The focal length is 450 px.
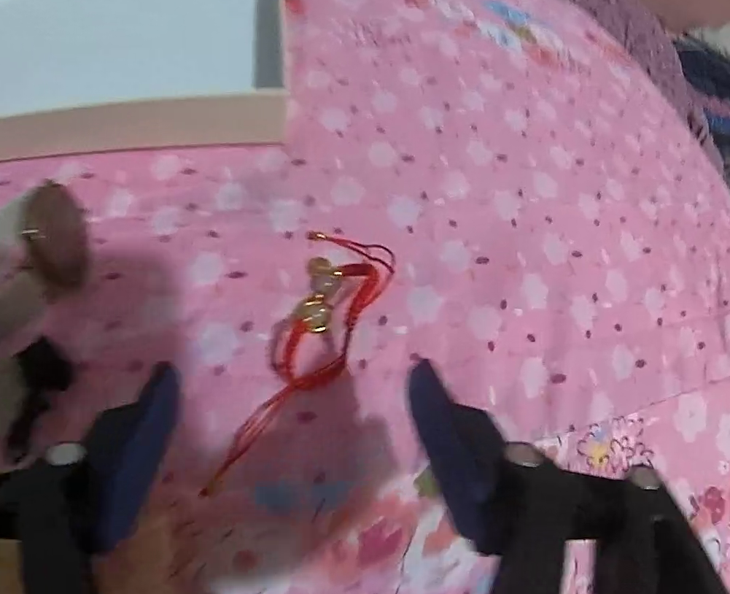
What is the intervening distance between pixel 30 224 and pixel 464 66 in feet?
0.833

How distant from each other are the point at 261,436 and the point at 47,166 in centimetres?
17.3

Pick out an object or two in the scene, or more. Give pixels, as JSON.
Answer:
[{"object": "red cord bracelet", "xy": [327, 317]}]

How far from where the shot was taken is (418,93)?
0.234 metres

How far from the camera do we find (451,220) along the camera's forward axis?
7.95 inches

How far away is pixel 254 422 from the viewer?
0.494 feet

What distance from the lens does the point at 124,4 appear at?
0.824 ft

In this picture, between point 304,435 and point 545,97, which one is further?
point 545,97

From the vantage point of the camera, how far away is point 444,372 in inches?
6.72

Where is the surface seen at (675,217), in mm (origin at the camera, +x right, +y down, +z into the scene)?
(204, -43, 237)

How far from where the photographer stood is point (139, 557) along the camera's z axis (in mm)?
120

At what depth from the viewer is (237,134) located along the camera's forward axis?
19.8 centimetres

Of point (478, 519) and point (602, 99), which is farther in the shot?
point (602, 99)

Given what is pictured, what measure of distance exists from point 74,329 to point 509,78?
0.282 meters

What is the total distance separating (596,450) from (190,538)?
159 millimetres

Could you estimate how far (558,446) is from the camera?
164 millimetres

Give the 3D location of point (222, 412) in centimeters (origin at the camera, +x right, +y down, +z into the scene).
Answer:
(-4.9, 4.2, 15.0)

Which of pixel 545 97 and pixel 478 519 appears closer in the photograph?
pixel 478 519
